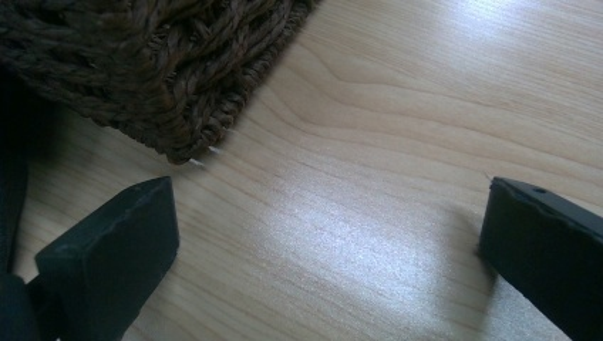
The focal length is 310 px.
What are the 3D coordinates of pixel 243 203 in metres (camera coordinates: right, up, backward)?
(-0.019, -0.011, -0.102)

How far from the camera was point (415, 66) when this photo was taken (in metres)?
0.129

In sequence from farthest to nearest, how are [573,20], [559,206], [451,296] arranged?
[573,20] > [451,296] > [559,206]

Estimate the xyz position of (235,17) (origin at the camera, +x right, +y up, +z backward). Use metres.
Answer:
(-0.019, 0.044, -0.089)

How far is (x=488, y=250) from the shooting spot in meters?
0.088

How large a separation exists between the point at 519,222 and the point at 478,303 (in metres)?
0.032

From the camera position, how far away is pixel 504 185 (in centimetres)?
7.5

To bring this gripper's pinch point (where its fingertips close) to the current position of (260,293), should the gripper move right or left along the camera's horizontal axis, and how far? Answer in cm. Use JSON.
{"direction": "left", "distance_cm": 2.1}

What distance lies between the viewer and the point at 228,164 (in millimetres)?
109

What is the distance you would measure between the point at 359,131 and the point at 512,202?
56mm

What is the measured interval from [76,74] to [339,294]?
0.090 m

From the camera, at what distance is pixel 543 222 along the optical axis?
6.5 cm

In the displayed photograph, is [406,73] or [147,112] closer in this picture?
[147,112]

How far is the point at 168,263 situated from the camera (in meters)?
0.088

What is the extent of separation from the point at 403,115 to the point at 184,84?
0.079 metres

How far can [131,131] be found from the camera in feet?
0.316

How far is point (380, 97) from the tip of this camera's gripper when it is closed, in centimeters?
4.3

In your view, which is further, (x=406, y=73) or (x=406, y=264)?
(x=406, y=73)

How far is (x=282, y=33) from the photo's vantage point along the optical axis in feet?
0.396

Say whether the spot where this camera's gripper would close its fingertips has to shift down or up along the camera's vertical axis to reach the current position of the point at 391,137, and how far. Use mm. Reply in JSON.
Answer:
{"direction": "up", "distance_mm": 19}

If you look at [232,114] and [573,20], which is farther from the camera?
[573,20]

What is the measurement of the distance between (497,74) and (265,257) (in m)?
0.118

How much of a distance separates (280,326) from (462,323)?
51mm

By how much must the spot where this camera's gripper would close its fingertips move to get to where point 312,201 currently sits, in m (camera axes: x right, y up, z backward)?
(-0.005, -0.004, 0.010)

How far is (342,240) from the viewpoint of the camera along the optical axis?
97 mm

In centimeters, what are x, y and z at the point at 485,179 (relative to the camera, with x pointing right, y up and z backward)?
(6.4, -0.3, -10.6)

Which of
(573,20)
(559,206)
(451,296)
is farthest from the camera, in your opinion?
(573,20)
